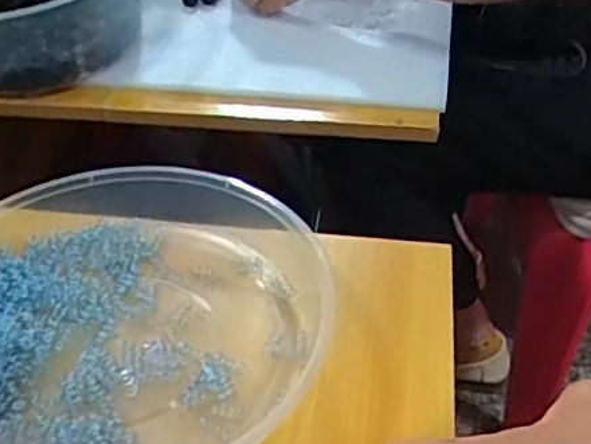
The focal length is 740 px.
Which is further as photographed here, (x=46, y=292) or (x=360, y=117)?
(x=360, y=117)

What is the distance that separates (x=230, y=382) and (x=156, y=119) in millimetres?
365

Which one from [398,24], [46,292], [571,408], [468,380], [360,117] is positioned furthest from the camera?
[468,380]

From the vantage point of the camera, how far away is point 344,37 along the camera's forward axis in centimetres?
75.2

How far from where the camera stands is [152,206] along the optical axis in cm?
47.9

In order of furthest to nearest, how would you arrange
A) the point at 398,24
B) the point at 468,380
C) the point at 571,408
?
the point at 468,380 → the point at 398,24 → the point at 571,408

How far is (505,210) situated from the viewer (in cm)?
106.1

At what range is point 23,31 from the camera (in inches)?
29.17

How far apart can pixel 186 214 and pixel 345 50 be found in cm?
33.0

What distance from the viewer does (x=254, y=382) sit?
0.379m

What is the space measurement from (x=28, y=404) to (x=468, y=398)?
2.433 feet

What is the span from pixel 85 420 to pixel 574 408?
0.748 ft

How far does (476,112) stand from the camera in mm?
725

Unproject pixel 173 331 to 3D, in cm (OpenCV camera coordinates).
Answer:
(-6.8, 6.1, 40.8)

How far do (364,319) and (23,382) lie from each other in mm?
193

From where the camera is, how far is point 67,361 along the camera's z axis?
0.389 m

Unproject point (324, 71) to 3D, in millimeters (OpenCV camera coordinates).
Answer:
(26, -140, 703)

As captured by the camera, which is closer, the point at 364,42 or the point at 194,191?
the point at 194,191

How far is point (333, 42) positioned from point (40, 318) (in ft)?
1.456

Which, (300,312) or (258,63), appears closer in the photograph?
(300,312)

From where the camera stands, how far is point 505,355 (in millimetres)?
977

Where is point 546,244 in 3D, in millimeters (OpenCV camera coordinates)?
(258, 23, 783)

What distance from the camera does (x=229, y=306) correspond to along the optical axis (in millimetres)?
426
